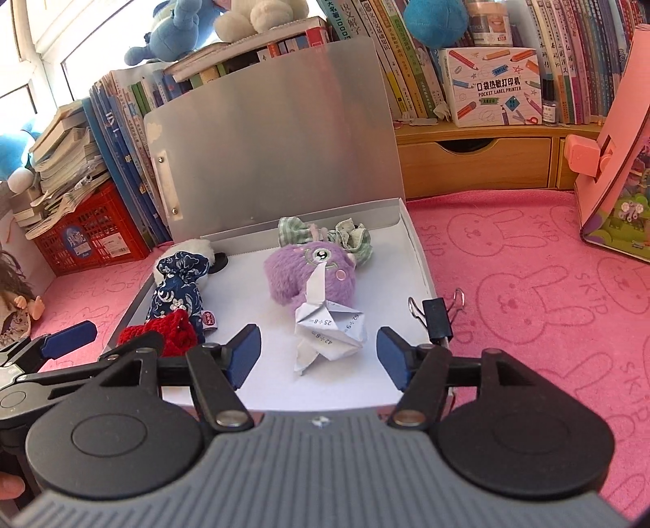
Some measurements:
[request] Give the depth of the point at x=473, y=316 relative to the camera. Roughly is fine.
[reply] Around 0.21 m
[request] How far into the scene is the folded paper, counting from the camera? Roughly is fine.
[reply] Around 0.20 m
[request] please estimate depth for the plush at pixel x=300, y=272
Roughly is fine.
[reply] Around 0.24 m
